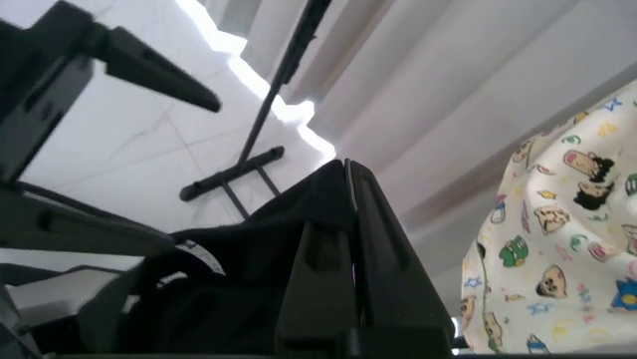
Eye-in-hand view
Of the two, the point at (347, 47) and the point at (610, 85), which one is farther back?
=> The point at (347, 47)
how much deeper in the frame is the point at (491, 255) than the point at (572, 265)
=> About 14 centimeters
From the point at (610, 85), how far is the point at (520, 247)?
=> About 44 centimeters
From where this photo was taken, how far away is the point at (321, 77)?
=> About 125 centimeters
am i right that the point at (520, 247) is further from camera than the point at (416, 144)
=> No
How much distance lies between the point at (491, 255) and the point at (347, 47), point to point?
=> About 84 centimeters
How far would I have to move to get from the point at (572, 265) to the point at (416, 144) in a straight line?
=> About 66 centimeters
